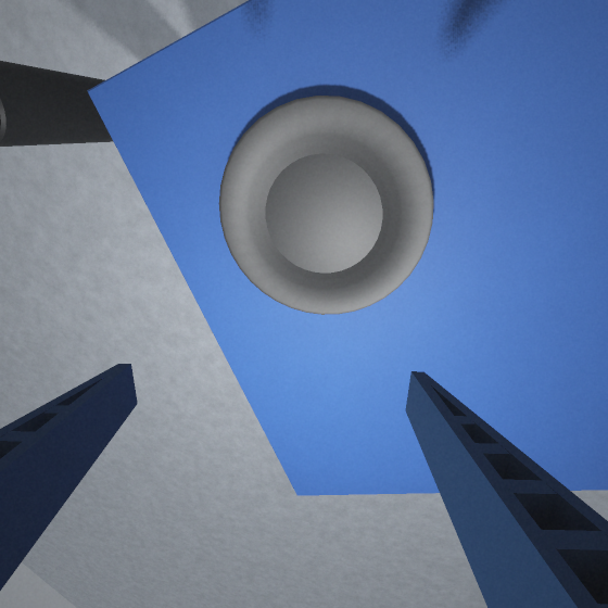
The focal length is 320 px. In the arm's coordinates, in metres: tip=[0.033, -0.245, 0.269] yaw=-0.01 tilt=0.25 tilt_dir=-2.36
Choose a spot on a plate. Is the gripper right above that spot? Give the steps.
Plate: at (326, 204)
Where the gripper would land: (340, 213)
Gap right in the picture ≈ -0.016 m
Gap up in the picture ≈ 0.008 m
Picture right, in the arm's axes = (cos(yaw), sin(yaw)) = (cos(-0.01), sin(-0.01)) = (1.000, -0.010)
Picture up, in the arm's axes = (-sin(yaw), cos(yaw)) = (0.010, 1.000)
Move = gap right * picture right + gap up * picture up = -0.016 * (1.000, -0.010) + 0.008 * (0.010, 1.000) = (-0.016, 0.008) m
Target = tip + move = (0.033, -0.245) + (-0.016, 0.008) = (0.017, -0.237) m
Length of the move = sqrt((-0.016)^2 + 0.008^2) = 0.018 m
Lined up (within 0.02 m)? 0.018 < 0.02, so yes
